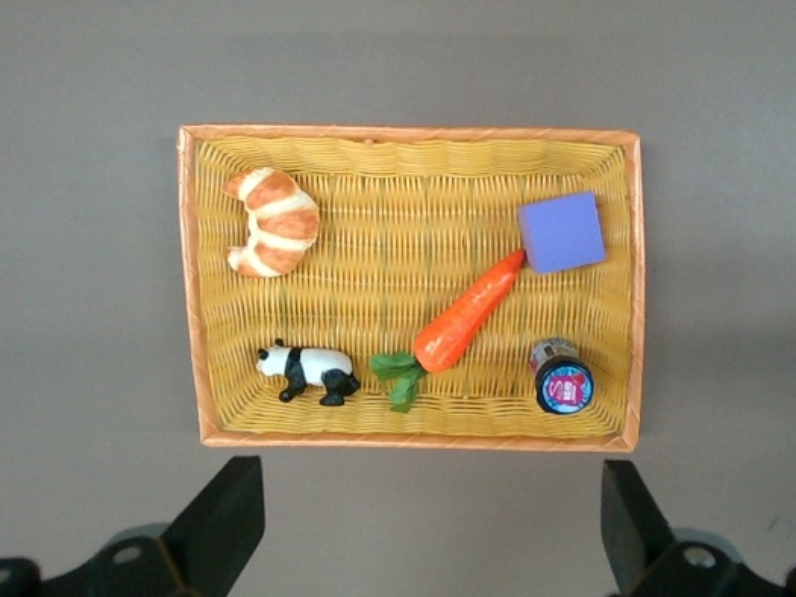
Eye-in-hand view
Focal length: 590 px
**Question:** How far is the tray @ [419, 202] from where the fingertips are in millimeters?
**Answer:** 420 mm

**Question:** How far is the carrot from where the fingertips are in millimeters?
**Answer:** 369 mm

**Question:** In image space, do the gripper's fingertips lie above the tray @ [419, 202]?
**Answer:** no

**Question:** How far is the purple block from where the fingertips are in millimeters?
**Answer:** 364 mm

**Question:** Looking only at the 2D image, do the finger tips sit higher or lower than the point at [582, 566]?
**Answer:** higher

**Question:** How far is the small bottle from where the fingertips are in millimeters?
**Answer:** 340 mm

